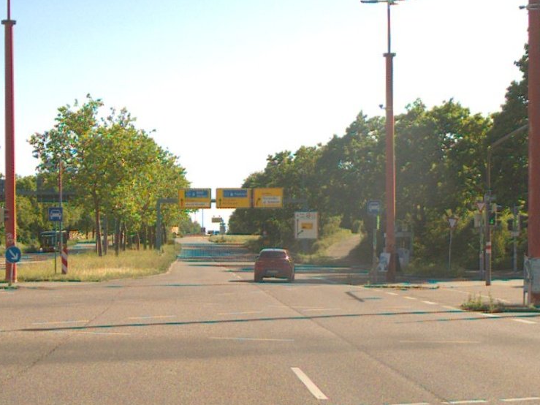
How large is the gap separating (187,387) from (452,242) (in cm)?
6709

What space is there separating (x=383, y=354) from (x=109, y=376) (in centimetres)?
498

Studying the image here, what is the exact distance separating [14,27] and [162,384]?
36.6 m

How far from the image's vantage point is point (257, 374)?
14.4 meters

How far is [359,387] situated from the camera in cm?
1334

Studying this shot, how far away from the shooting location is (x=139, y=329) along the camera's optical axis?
21.8 m

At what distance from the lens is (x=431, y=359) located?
16.6m

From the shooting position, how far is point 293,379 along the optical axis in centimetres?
1397

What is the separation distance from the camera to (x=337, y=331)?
864 inches

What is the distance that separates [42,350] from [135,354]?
1528 millimetres

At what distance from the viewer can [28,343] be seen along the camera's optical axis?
1856 cm

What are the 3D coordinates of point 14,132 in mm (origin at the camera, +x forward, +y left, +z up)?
(47439, 10357, 2704)

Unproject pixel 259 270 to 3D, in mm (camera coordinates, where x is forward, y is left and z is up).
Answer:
(52949, 488, -2912)

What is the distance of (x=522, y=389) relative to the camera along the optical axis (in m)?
13.5

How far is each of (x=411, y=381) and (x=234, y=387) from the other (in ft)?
7.31

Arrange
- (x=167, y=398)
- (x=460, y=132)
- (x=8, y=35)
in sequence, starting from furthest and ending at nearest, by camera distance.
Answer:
1. (x=460, y=132)
2. (x=8, y=35)
3. (x=167, y=398)

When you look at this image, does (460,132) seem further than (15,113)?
Yes

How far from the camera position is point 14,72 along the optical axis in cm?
4754

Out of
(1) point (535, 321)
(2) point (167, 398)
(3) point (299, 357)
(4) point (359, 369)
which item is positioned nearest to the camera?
(2) point (167, 398)

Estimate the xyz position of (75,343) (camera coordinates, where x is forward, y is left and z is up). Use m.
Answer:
(18.59, 3.10, -2.13)

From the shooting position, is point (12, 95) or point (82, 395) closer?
point (82, 395)

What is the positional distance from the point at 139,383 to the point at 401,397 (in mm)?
2965

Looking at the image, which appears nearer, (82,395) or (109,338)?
(82,395)
